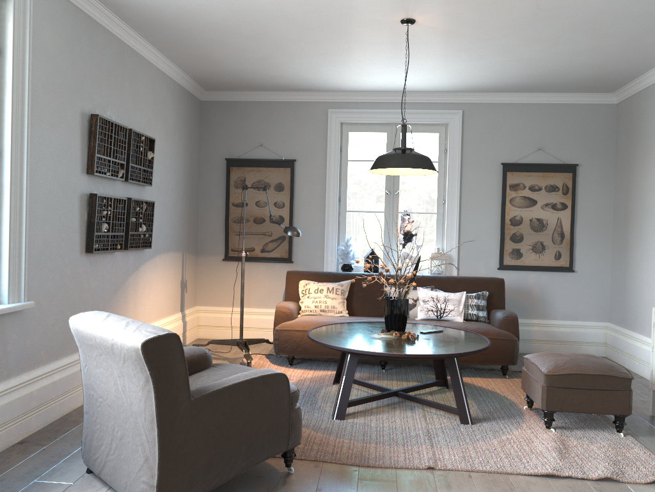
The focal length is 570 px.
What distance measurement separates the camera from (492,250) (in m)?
6.07

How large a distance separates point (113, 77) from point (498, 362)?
3829 mm

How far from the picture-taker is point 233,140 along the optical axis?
631cm

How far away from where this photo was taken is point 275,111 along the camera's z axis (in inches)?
247

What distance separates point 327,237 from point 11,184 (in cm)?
355

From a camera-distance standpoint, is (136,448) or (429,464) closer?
(136,448)

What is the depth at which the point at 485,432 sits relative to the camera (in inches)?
137

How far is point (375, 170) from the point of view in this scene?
4218mm

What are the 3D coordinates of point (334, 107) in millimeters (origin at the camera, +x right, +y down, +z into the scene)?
(80, -1475, 6206)

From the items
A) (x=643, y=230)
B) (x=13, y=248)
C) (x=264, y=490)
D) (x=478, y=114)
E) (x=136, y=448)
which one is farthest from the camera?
(x=478, y=114)

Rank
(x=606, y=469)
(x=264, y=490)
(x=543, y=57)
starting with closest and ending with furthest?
(x=264, y=490) → (x=606, y=469) → (x=543, y=57)

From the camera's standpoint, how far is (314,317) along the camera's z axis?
5165 millimetres

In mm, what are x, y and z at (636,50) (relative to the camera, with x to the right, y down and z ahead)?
(2470, -1531, 4531)

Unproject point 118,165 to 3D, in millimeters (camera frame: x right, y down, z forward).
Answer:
(-1568, -575, 4258)

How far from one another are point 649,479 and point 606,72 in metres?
3.69

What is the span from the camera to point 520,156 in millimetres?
6035

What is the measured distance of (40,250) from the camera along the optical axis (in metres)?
3.40

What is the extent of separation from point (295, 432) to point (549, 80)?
14.1ft

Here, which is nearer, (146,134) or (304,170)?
(146,134)

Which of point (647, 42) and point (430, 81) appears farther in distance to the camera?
point (430, 81)

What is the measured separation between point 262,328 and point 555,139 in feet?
12.3

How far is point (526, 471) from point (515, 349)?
2006 mm

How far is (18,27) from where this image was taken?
10.2 feet
